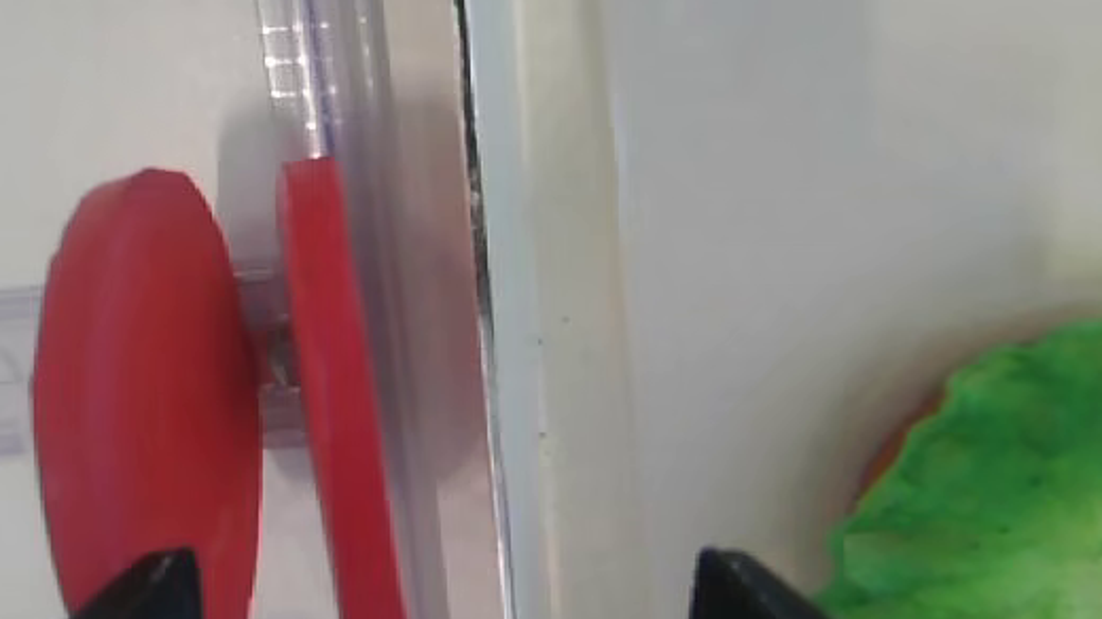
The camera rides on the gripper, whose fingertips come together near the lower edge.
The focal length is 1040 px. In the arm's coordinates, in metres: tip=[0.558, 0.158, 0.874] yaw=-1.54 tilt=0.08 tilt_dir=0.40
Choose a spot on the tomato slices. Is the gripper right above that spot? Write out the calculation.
Tomato slices: at (151, 465)
Spot straight below the gripper: (452, 361)
Error right in the picture ≈ -0.040 m
Error up in the picture ≈ 0.008 m (as if seen from straight overhead; perspective puts the point's pixel below the landing spot)
Picture right, in the arm's axes = (cos(yaw), sin(yaw)) = (cos(-1.54), sin(-1.54)) = (0.031, -1.000)
Picture up, in the arm's axes = (-sin(yaw), cos(yaw)) = (1.000, 0.031)
Move = error right × picture right + error up × picture up = -0.040 × (0.031, -1.000) + 0.008 × (1.000, 0.031) = (0.007, 0.040) m
Goal = tip + move = (0.558, 0.158) + (0.007, 0.040) = (0.565, 0.198) m
Distance to move = √(0.007² + 0.040²) = 0.041 m
Lined up (within 0.02 m)? 0.041 ≥ 0.02, so no
